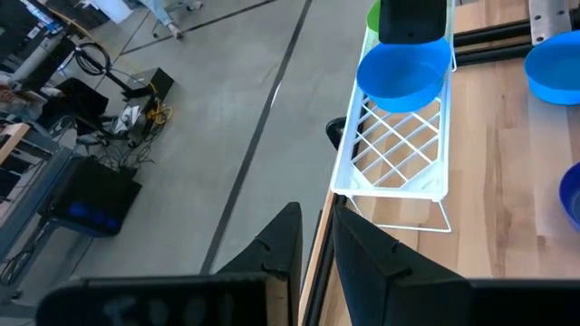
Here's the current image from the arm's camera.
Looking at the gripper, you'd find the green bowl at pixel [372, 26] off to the right in this shot.
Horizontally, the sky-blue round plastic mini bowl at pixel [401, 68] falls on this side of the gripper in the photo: right
